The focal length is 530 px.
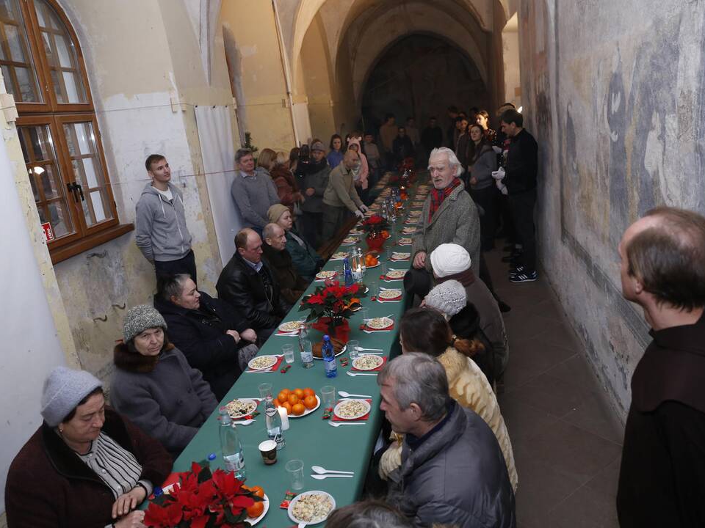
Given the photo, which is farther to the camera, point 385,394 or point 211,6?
point 211,6

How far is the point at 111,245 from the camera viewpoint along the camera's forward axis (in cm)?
627

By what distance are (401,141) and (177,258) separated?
10.5 m

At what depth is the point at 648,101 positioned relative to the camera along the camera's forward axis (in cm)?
295

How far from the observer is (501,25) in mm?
11130

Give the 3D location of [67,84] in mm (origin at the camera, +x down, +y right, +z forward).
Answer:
(-2094, -3329, 6074)

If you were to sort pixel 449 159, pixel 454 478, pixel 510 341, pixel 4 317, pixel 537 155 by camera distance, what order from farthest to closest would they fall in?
pixel 537 155, pixel 510 341, pixel 449 159, pixel 4 317, pixel 454 478

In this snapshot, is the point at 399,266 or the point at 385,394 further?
the point at 399,266

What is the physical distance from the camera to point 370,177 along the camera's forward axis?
45.2ft

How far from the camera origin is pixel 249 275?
4887 millimetres

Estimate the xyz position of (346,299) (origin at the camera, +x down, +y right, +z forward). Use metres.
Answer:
(0.26, -0.04, 3.84)

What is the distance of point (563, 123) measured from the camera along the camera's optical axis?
5450 millimetres

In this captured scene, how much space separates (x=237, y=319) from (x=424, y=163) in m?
15.6

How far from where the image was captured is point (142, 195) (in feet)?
19.1

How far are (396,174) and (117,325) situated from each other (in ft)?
24.2

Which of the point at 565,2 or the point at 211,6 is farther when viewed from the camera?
the point at 211,6

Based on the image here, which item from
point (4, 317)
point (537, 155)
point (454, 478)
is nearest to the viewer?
point (454, 478)

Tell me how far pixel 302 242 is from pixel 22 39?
3.59 meters

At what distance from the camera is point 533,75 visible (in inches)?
292

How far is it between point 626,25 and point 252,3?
9.98 m

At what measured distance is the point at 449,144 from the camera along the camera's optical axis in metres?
19.5

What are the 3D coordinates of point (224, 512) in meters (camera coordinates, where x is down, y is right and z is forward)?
(0.95, -0.49, 2.00)

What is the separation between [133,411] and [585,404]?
3415 mm
